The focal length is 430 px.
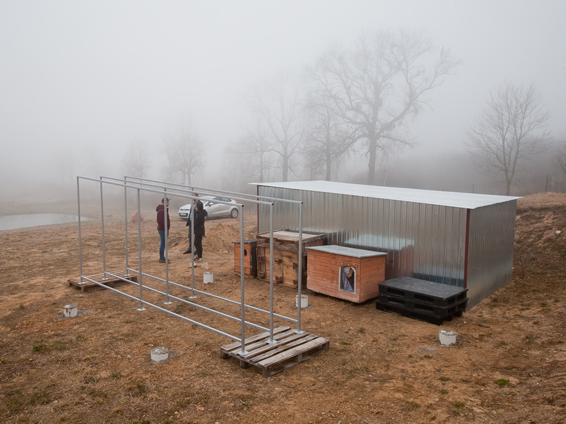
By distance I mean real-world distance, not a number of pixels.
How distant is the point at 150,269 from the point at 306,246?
526cm

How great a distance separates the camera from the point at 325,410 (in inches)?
216

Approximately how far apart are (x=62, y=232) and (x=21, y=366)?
14.8 metres

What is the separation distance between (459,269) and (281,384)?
5.09 meters

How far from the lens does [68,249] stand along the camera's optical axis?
53.8 feet

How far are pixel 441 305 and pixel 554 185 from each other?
31.4m

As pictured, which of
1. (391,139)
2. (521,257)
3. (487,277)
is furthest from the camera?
(391,139)

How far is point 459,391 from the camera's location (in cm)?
592

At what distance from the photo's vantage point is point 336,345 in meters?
7.66

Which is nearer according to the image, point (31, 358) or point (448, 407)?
point (448, 407)

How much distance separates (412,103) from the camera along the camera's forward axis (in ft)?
119

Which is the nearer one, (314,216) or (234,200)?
(314,216)

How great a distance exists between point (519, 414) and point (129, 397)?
4990mm

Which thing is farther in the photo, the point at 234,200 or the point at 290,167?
the point at 290,167

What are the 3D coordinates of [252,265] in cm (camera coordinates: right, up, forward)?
(-90, -155, 1240)

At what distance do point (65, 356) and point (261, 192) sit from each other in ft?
24.6

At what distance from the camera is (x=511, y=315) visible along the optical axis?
9170 mm

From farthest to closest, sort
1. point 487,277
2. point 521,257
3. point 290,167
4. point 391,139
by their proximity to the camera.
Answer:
point 290,167, point 391,139, point 521,257, point 487,277

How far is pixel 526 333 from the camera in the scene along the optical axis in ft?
26.6

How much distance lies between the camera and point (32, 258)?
14832mm

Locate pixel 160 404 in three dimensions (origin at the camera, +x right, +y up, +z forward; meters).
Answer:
(-1.62, -2.54, 5.62)

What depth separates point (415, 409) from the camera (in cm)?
549

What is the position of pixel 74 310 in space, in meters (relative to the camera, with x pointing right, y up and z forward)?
(-4.43, -2.10, 9.06)
